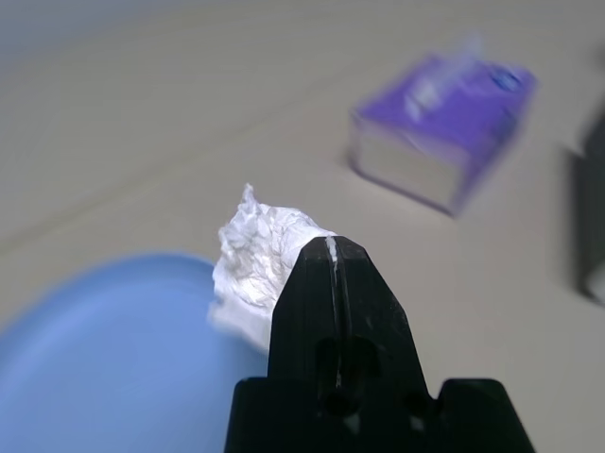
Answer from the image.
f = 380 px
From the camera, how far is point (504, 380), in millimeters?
202 millimeters.
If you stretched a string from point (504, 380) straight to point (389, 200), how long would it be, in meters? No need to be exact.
0.16 meters.
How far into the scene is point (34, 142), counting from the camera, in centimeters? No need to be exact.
50 centimeters.
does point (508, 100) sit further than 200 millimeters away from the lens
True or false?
True.
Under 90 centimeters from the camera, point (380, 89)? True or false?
True.
